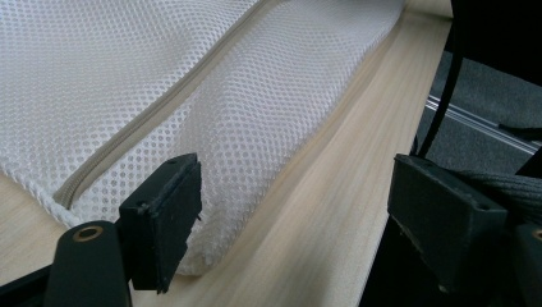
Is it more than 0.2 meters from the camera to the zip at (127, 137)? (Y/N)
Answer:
N
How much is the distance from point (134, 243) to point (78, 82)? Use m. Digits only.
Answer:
0.148
